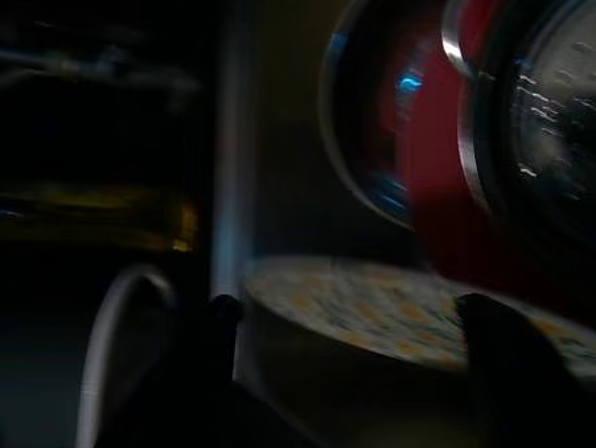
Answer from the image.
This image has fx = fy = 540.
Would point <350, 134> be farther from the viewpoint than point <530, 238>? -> Yes
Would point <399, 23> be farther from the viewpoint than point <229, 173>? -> No
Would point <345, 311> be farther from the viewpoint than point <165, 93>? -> No
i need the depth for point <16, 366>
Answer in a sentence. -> Along the camera's viewing axis, point <16, 366> is 35.0 centimeters out.
